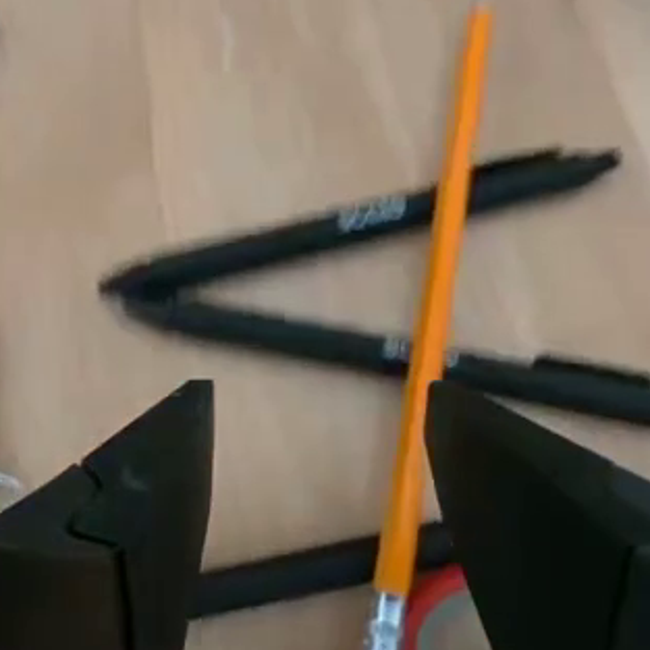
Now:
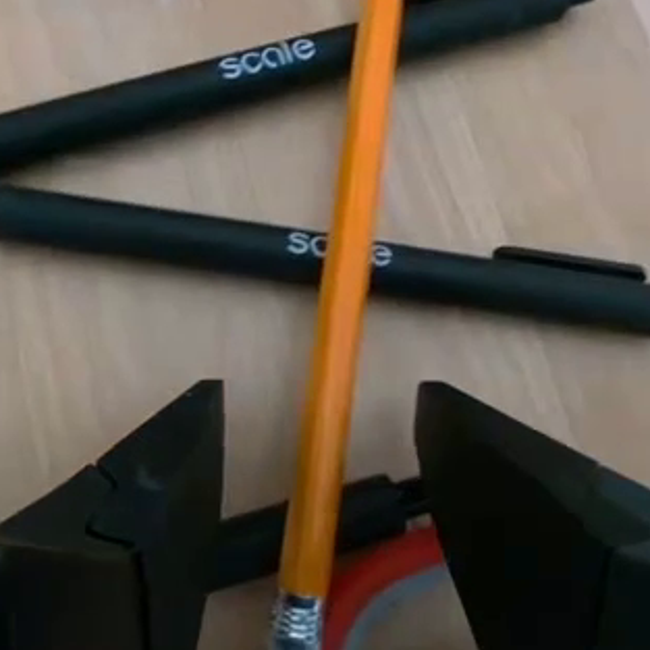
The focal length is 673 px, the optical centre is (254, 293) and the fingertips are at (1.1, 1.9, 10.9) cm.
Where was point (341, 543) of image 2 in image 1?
[418, 563]
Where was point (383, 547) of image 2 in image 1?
[436, 573]
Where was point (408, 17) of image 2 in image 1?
[474, 183]
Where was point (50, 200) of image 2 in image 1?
[218, 308]
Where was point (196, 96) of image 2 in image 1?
[321, 237]
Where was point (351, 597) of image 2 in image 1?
[420, 607]
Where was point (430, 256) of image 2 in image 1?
[489, 360]
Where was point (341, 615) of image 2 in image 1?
[414, 621]
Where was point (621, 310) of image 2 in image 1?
[633, 407]
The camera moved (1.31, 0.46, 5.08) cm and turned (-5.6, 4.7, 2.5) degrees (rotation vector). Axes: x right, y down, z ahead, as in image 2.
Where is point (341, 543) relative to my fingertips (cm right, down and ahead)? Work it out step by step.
Same point in image 1: (418, 563)
Lens distortion: small
Corrected for the turn = (418, 563) rotated by (5.6, -4.7, -2.5) degrees = (366, 480)
Shift in y = 480 - 543 = -63 px
Pixels from centre = 480 - 293 = 187 px
Depth = (focal length × move down - pixels from centre × move ahead) / shift = (673 × 0.46 - 187 × 5.08) / (-63) = (309.58 - 949.96) / (-63) = -640.38 / (-63) = 10.2 cm
Right of the camera = (x - centre x) × depth / focal length = (341 - 254) × 10.2 / 673 = 1.3 cm
Down from the camera = (y - centre y) × depth / focal length = (543 - 293) × 10.2 / 673 = 3.8 cm
From the fingertips = (right, down, depth) - fingertips = (1.3, 3.8, 10.2) - (1.1, 1.9, 10.9) = (0.2, 1.9, -0.7) cm
Between the fingers? maybe
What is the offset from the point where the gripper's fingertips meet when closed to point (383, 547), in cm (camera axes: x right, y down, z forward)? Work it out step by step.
Same point in image 1: (436, 573)
Lens distortion: small
Corrected for the turn = (436, 573) rotated by (5.6, -4.7, -2.5) degrees = (383, 488)
Shift in y = 488 - 547 = -59 px
Pixels from centre = 488 - 293 = 195 px
Depth = (focal length × move down - pixels from centre × move ahead) / shift = (673 × 0.46 - 195 × 5.08) / (-59) = (309.58 - 990.6) / (-59) = -681.02 / (-59) = 11.5 cm
Right of the camera = (x - centre x) × depth / focal length = (383 - 254) × 11.5 / 673 = 2.2 cm
Down from the camera = (y - centre y) × depth / focal length = (547 - 293) × 11.5 / 673 = 4.3 cm
From the fingertips = (right, down, depth) - fingertips = (2.2, 4.3, 11.5) - (1.1, 1.9, 10.9) = (1.1, 2.4, 0.6) cm
Between the fingers? no
